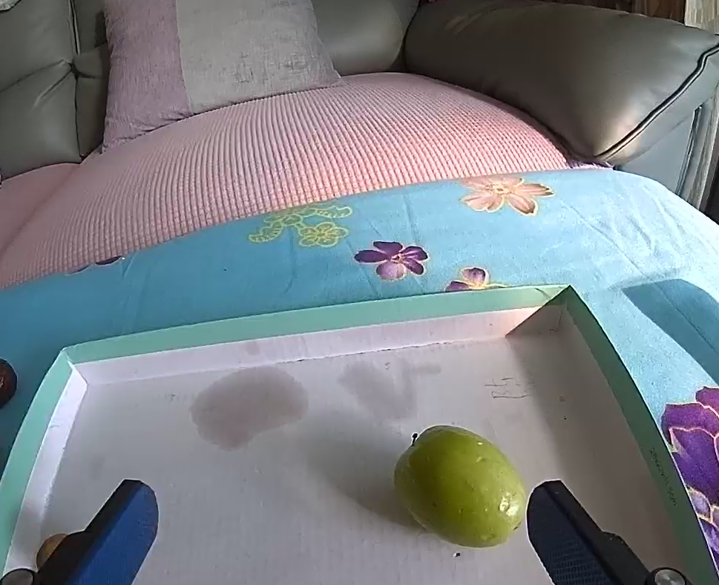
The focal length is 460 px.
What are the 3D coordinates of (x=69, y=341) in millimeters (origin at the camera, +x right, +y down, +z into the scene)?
(-205, 28, 274)

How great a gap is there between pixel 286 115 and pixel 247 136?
0.248ft

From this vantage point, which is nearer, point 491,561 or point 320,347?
point 491,561

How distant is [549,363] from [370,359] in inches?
3.74

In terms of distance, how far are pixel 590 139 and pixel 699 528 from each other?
0.453 metres

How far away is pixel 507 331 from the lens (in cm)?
23.9

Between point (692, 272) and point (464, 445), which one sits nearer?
point (464, 445)

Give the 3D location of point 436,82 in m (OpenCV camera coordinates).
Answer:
(0.129, -0.352, 0.693)

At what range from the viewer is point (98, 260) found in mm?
399

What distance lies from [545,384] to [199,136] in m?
0.537

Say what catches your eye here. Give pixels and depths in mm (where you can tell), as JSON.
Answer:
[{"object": "small tan fruit", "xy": [50, 544]}, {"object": "tray", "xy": [268, 332], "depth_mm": 230}]

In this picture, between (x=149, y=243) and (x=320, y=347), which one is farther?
(x=149, y=243)

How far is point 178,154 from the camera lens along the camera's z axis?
52.4 cm

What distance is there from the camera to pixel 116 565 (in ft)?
0.238

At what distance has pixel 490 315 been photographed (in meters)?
0.233

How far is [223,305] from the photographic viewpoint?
0.282 meters

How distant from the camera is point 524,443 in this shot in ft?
0.610

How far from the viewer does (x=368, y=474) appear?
182mm
